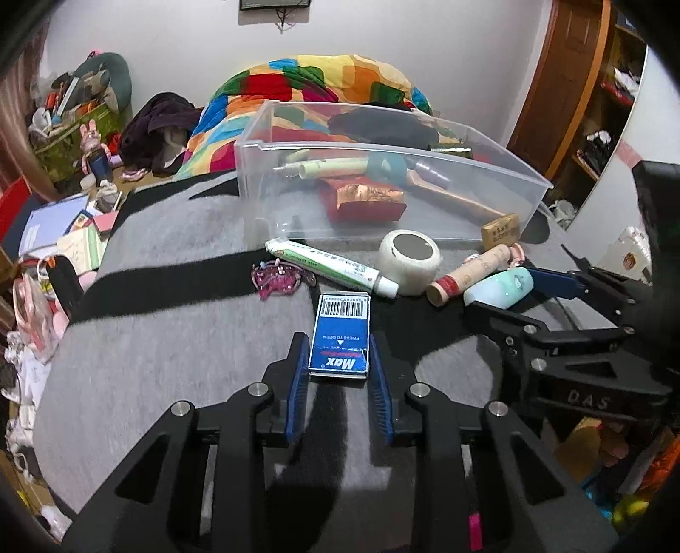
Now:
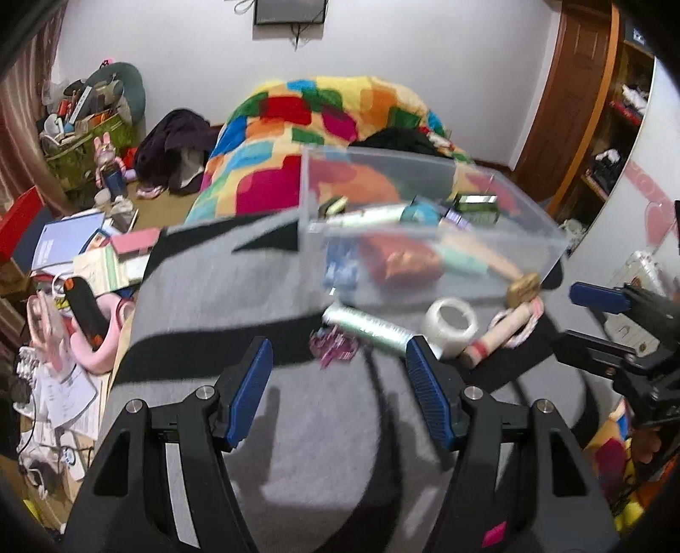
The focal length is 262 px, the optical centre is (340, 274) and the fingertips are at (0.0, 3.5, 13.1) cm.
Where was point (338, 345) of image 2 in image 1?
[279, 277]
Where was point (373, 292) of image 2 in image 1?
[327, 229]
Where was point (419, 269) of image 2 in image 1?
[375, 202]
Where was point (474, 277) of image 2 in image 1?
[442, 218]
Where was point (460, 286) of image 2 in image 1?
[426, 228]
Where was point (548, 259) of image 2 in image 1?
[528, 203]
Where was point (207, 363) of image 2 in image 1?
[149, 299]
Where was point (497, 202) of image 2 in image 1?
[474, 152]
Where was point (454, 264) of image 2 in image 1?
[419, 202]
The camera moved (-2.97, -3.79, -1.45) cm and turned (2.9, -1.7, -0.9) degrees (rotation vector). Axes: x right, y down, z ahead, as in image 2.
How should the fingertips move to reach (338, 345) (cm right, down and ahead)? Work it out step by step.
Same point in image 1: (279, 277)
Lens distortion: small
Without the rotation = (279, 277) rotated by (-2.9, 1.7, 0.9) degrees = (287, 289)
Disparity in y = 289 - 345 = -56 px
Pixels from centre = 289 - 274 = 15 px
Depth = (focal length · move down - pixels from centre · move ahead) / disparity = (262 · (-3.79) - 15 · (-1.45)) / (-56) = (-992.98 - (-21.75)) / (-56) = -971.23 / (-56) = 17.3 cm
Right of the camera = (x - centre x) · depth / focal length = (338 - 340) · 17.3 / 262 = -0.1 cm
Down from the camera = (y - centre y) · depth / focal length = (345 - 274) · 17.3 / 262 = 4.7 cm
Offset = (right, down, depth) - fingertips = (-0.1, 4.7, 17.3) - (0.0, 3.5, 13.1) = (-0.1, 1.2, 4.2) cm
Would closing now pinch that exact spot? no
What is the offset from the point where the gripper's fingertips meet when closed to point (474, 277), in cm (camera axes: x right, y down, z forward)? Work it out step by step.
Same point in image 1: (442, 218)
Lens distortion: too large to triangulate
Depth by eye ≈ 19.6 cm
Right of the camera ≈ 11.0 cm
Down from the camera ≈ 0.3 cm
Offset = (right, down, depth) - fingertips = (11.0, 0.3, 19.6) - (0.0, 3.5, 13.1) = (11.0, -3.2, 6.5) cm
Would closing now pinch that exact spot? no
